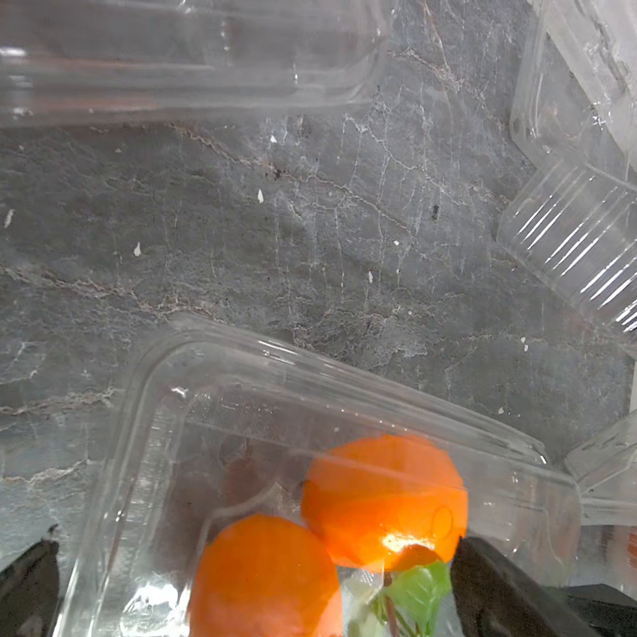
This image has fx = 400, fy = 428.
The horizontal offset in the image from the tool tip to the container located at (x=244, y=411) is 0.7 cm left.
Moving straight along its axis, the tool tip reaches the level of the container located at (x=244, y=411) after 7.7 cm.
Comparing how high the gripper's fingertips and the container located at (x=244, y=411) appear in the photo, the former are lower.
